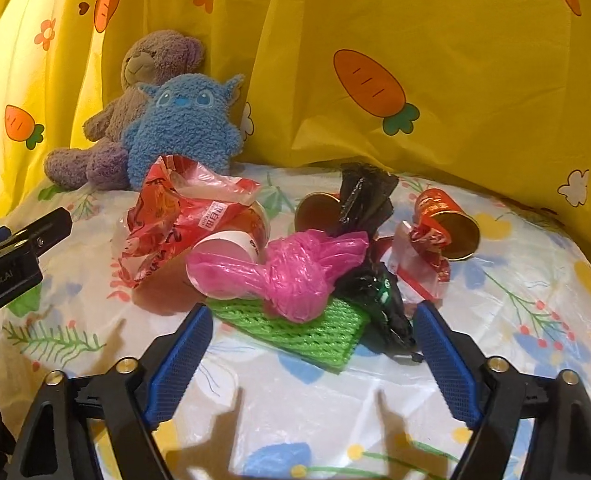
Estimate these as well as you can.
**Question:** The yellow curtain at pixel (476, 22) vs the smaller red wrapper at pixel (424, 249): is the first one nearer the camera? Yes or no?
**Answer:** No.

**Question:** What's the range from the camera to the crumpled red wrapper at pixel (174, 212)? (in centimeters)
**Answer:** 18.9 centimeters.

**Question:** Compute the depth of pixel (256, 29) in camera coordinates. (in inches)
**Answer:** 14.7 inches.

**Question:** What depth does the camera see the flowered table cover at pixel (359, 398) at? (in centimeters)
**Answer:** 16.9 centimeters.

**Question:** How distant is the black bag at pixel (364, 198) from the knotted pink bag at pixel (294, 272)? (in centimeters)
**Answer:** 7.9 centimeters.

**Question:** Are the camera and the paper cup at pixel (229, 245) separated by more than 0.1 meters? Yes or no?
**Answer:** Yes.

